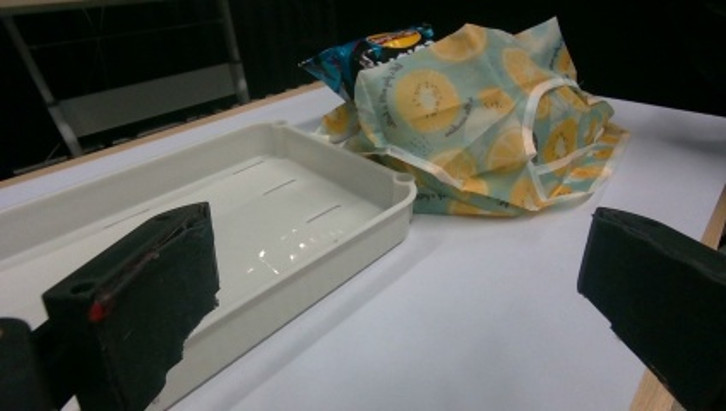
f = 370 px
what is distance of pixel 499,288 to the camera
Answer in mm. 236 mm
Locate a cloth bag and estimate the distance from the camera (mm). 488,129, 269 mm
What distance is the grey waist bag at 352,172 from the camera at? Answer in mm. No grey waist bag in this image
distance from camera to the tray at 360,184? Answer in mm. 319 mm
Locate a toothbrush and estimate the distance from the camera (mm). Not in the image
Distance of pixel 53,305 from the lens? Answer in mm. 54 mm
